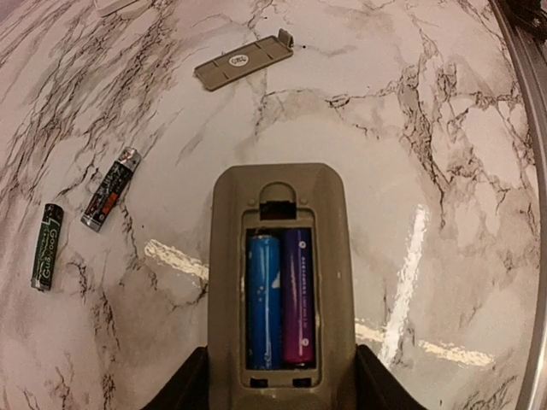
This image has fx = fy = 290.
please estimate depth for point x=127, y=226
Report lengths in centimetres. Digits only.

11.8

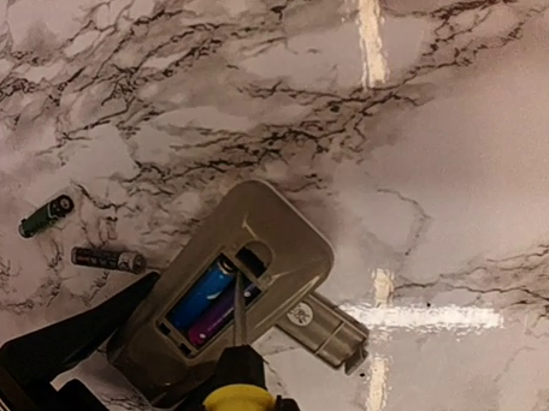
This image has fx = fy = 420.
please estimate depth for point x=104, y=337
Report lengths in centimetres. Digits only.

16.8

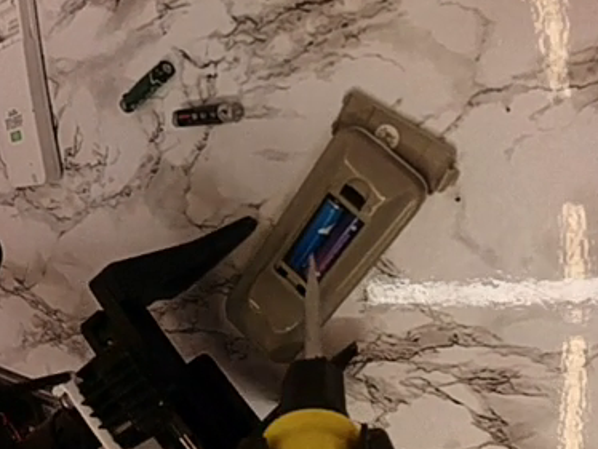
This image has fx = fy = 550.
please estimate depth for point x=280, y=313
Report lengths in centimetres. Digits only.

27.7

